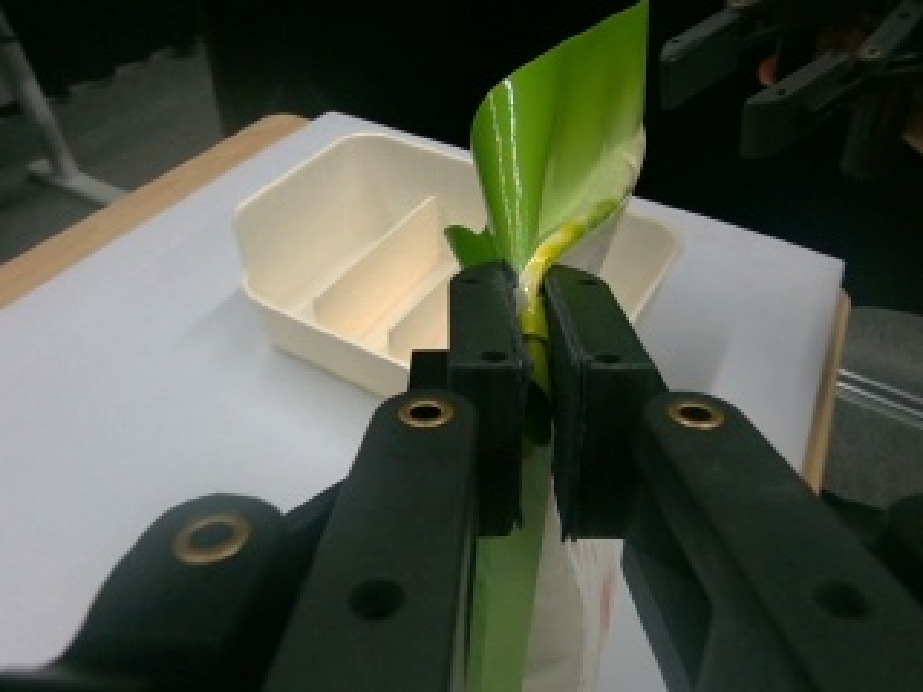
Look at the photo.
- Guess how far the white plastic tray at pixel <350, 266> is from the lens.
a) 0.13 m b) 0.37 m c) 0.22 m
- b
